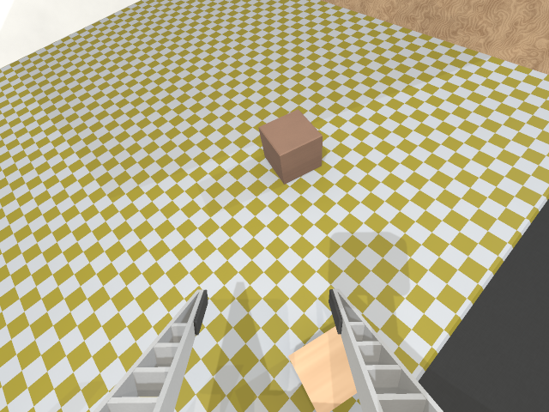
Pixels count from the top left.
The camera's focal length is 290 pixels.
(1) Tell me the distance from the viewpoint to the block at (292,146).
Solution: 206 mm.
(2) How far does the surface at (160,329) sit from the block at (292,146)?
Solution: 150 mm.
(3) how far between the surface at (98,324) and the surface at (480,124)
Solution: 330 mm.
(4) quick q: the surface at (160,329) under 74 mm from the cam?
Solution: No.
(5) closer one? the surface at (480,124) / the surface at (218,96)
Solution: The surface at (480,124).
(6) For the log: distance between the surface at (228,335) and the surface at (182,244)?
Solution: 75 mm.
